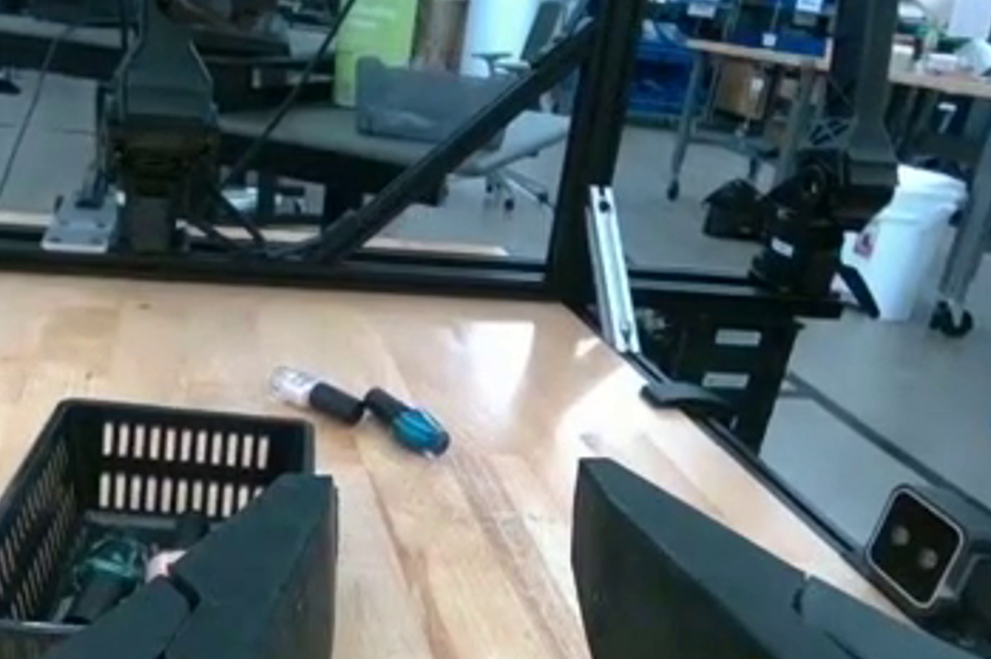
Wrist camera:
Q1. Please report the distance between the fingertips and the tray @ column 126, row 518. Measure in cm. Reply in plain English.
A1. Measured at the fingertips, my distance to the tray @ column 126, row 518 is 35 cm.

